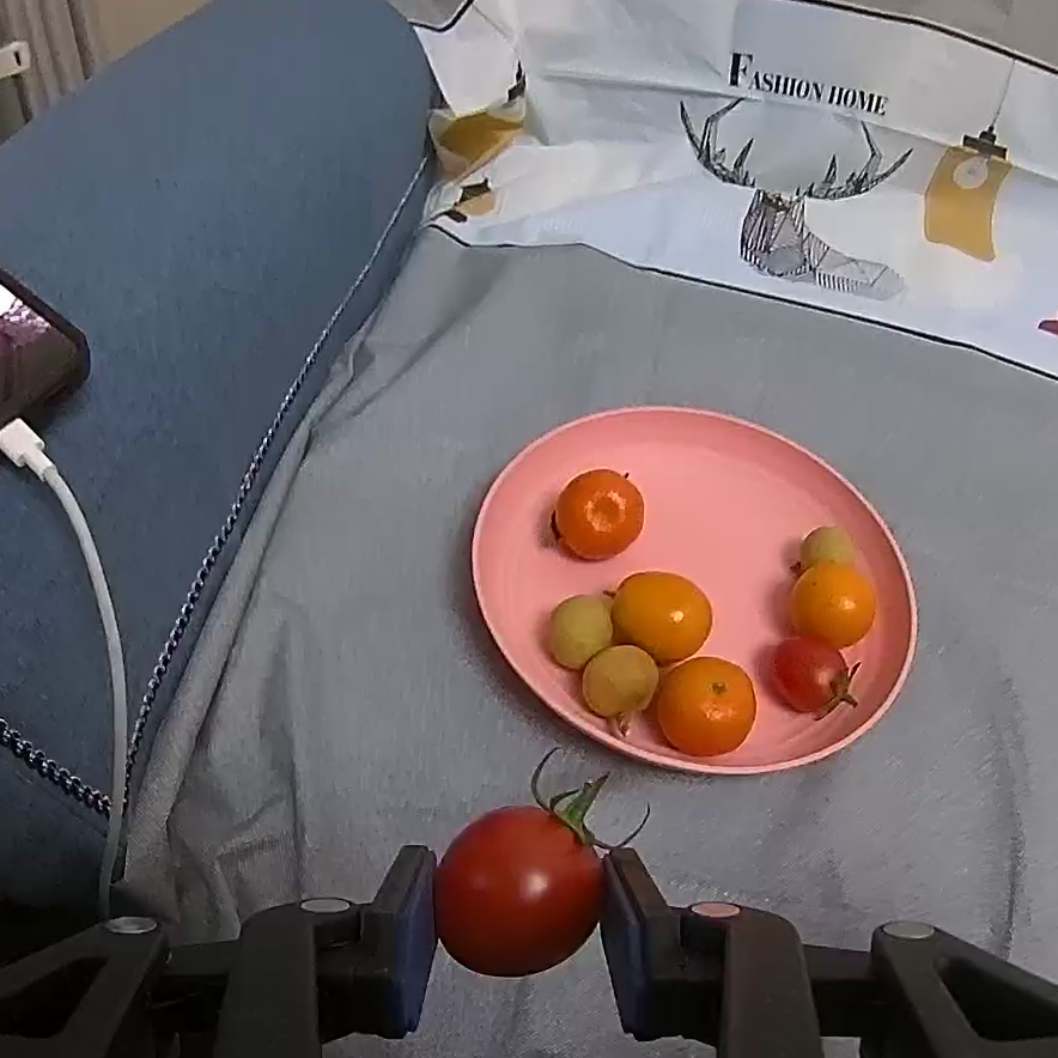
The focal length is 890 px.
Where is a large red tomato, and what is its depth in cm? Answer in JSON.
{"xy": [517, 888], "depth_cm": 13.1}
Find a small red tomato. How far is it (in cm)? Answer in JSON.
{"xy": [809, 674], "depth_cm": 35.8}
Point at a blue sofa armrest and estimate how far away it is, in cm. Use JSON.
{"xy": [164, 249], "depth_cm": 31.0}
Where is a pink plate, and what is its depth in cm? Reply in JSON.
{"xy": [737, 457], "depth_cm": 43.8}
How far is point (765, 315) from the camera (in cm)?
53.2
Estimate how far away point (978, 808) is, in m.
0.349
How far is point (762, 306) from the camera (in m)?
0.538
